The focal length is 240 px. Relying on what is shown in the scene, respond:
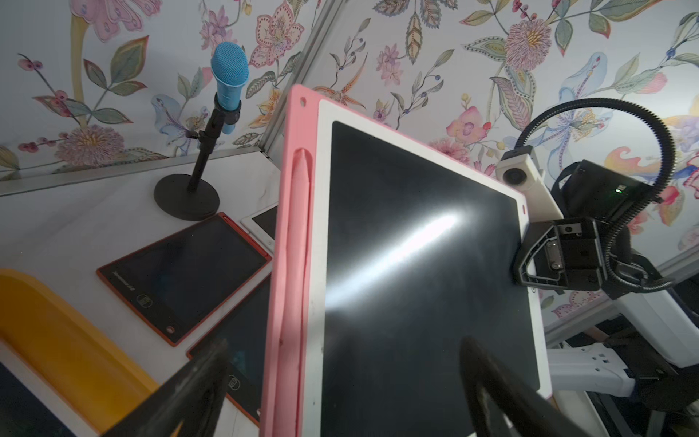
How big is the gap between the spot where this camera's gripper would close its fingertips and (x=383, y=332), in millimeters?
40

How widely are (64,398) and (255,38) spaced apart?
0.62 m

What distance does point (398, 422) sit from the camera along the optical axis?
124 mm

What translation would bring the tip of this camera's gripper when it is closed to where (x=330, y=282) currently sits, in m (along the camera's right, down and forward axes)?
(-0.007, -0.020, 0.020)

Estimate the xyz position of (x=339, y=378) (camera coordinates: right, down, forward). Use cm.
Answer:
(-0.3, 6.9, 11.0)

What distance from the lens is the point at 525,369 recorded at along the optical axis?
0.21 metres

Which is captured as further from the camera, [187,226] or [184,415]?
[187,226]

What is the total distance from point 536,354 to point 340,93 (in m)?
0.71

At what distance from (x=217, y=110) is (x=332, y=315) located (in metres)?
0.41

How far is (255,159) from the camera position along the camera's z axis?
73.7cm

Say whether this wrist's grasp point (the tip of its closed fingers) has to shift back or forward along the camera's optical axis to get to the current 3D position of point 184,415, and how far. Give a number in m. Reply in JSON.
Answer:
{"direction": "back", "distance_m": 0.025}

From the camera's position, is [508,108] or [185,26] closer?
[185,26]

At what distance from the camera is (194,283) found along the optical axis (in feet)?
1.27

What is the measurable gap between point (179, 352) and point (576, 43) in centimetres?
90.9

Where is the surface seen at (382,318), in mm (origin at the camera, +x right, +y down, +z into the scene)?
(19, 53, 131)

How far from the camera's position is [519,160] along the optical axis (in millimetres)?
257

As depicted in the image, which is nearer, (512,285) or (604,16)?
(512,285)

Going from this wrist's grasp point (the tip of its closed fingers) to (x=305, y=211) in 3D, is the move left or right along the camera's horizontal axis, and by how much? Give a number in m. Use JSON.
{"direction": "left", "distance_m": 0.019}

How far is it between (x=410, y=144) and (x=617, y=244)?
0.974 ft

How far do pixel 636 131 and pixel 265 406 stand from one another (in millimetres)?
841

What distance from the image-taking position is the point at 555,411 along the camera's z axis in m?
0.06

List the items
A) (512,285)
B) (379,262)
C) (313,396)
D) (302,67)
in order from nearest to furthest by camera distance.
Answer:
(313,396) < (379,262) < (512,285) < (302,67)

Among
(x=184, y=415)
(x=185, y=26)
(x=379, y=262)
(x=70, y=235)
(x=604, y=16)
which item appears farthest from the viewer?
(x=604, y=16)

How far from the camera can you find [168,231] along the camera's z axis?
0.42 meters

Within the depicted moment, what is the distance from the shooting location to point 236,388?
32.7cm

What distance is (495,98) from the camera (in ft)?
1.99

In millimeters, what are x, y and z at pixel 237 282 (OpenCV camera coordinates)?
(-192, 114, 430)
